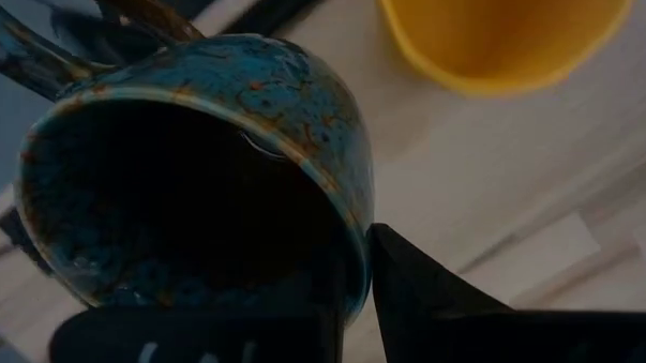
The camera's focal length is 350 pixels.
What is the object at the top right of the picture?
It is a yellow cup or similar container, only partly in view.
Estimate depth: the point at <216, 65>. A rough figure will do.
89 millimetres
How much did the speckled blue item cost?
Can't tell from the photo.
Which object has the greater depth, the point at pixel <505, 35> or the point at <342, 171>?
the point at pixel <505, 35>
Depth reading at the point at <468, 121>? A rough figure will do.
219 millimetres
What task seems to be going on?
The gripper seems to be picking up or moving a blue speckled mug.
